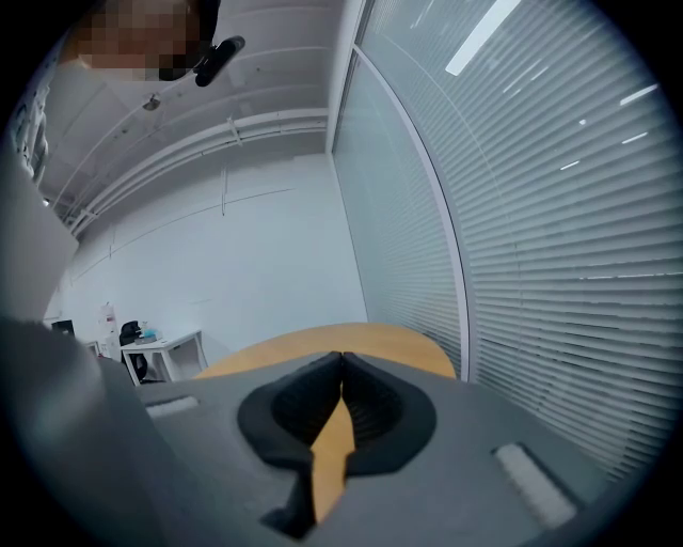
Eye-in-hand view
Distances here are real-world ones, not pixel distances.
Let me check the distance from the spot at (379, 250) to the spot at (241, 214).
about 163.9 centimeters
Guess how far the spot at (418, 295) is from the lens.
about 69.2 centimeters
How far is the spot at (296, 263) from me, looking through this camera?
about 167.6 centimeters
